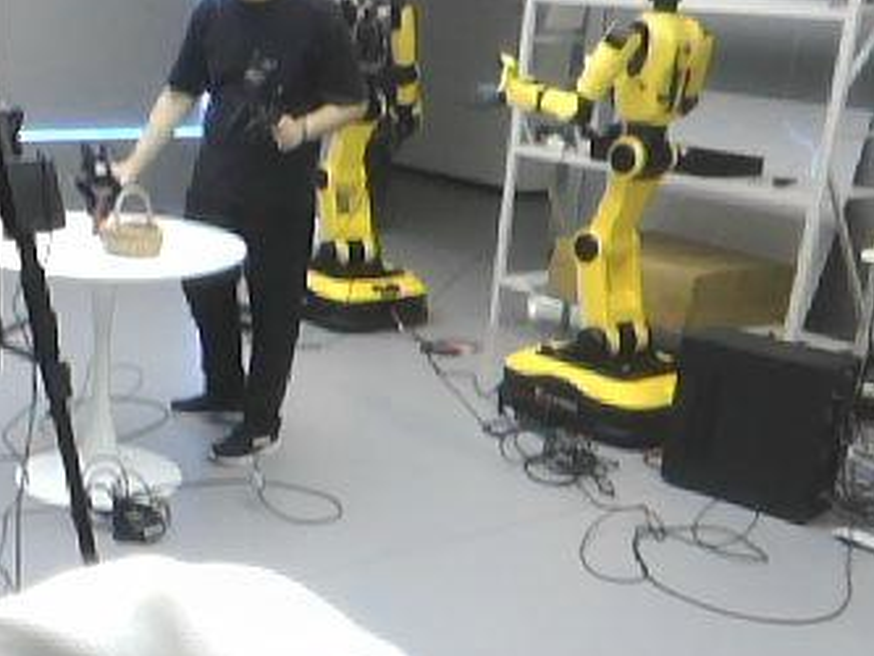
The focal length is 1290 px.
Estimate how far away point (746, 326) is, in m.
4.514
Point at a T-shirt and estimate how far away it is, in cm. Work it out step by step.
Position in the image: (274, 59)
Edges: (252, 3), (288, 207)
Size in pixels = √((288 − 252)² + (207 − 3)²) = 207 px
Physical size ≈ 47.8 cm
Depth = focal length × physical size / size in pixels = 1290 × 47.8 / 207 = 297.9 cm
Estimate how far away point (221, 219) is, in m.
3.174
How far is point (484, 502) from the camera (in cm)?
334.1
